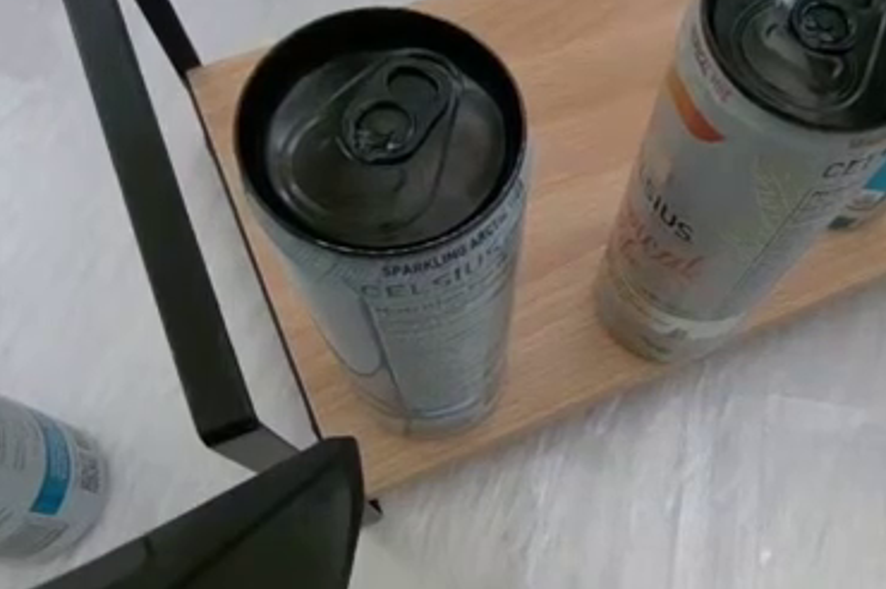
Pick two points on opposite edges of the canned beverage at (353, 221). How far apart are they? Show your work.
Real span ≈ 4.8 cm
Edges: (262, 221), (520, 221)
Span in the image = 520 - 262 = 258 px
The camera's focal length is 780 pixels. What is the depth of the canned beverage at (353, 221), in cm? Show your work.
Depth = focal length × real span / span in the image = 780 × 4.8 / 258 = 14.5 cm
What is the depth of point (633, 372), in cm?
29.7
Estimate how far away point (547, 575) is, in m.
0.32
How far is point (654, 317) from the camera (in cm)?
26.7
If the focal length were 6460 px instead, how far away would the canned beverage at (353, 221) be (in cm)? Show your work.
Depth = focal length × real span / span in the image = 6460 × 4.8 / 258 = 120.2 cm
